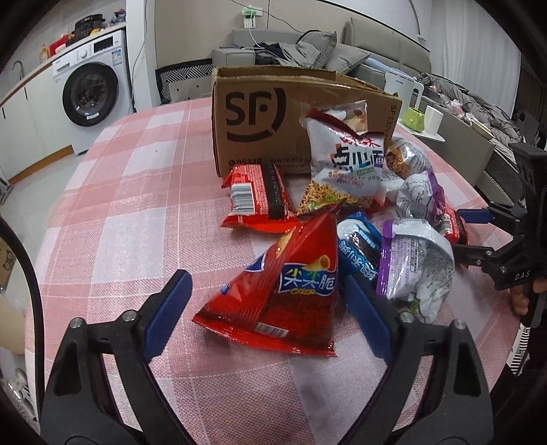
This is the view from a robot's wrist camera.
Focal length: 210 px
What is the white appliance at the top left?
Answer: It is a front-loading washing machine.
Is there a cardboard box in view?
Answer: Yes, there is a cardboard box in view.
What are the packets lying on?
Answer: A pink checked cloth.
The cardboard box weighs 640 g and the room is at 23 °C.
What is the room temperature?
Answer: 23 °C.
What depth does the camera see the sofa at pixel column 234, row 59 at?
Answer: 101.9 cm
